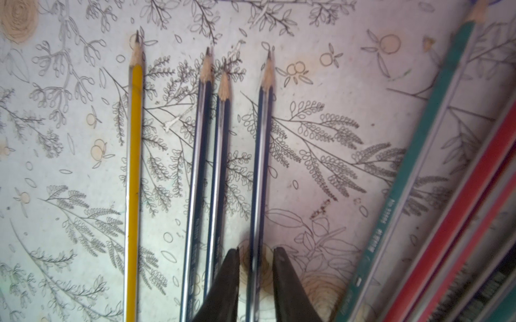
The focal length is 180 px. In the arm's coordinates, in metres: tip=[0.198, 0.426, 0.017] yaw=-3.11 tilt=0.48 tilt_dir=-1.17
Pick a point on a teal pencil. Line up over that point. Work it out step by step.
Teal pencil: pixel (419, 156)
Going straight down, the gripper lands at: (256, 259)
Error right in the picture ≈ 0.072 m
Error up in the picture ≈ 0.052 m
Picture right, in the arm's axes = (cos(yaw), sin(yaw)) = (cos(-3.11), sin(-3.11)) = (-1.000, -0.032)
Picture up, in the arm's axes = (-sin(yaw), cos(yaw)) = (0.032, -1.000)
Move = error right · picture right + error up · picture up = 0.072 · (-1.000, -0.032) + 0.052 · (0.032, -1.000) = (-0.070, -0.054) m
Goal = tip + move = (0.198, 0.426) + (-0.070, -0.054) = (0.128, 0.372) m
Distance to move = √((-0.070)² + (-0.054)²) = 0.088 m
Lined up before moving (within 0.02 m)? 0.088 ≥ 0.02, so no
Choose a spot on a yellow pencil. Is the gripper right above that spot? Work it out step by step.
Yellow pencil: pixel (134, 167)
Going straight down, the gripper lands at: (256, 259)
Error right in the picture ≈ -0.073 m
Error up in the picture ≈ 0.045 m
Picture right, in the arm's axes = (cos(yaw), sin(yaw)) = (cos(-3.11), sin(-3.11)) = (-1.000, -0.032)
Picture up, in the arm's axes = (-sin(yaw), cos(yaw)) = (0.032, -1.000)
Move = error right · picture right + error up · picture up = -0.073 · (-1.000, -0.032) + 0.045 · (0.032, -1.000) = (0.074, -0.043) m
Goal = tip + move = (0.198, 0.426) + (0.074, -0.043) = (0.272, 0.383) m
Distance to move = √(0.074² + (-0.043)²) = 0.086 m
Lined up (within 0.02 m)? 0.086 ≥ 0.02, so no
